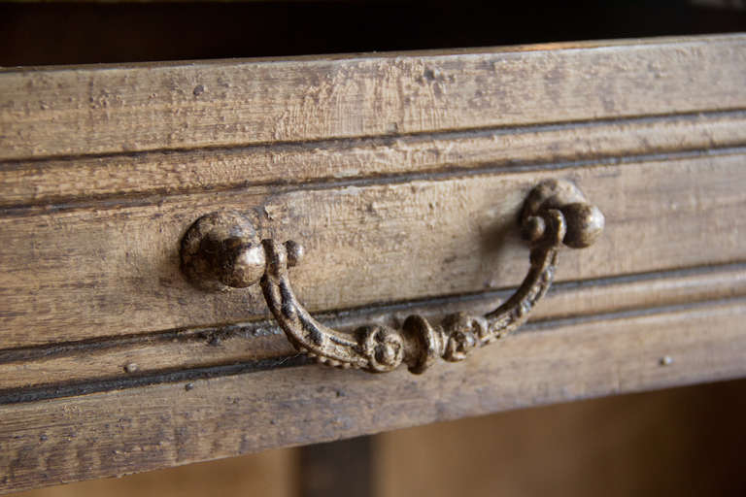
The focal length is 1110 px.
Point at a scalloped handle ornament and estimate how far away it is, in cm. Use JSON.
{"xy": [377, 343], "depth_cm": 26.6}
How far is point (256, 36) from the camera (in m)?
0.337
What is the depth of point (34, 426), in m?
0.257
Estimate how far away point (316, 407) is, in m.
0.281
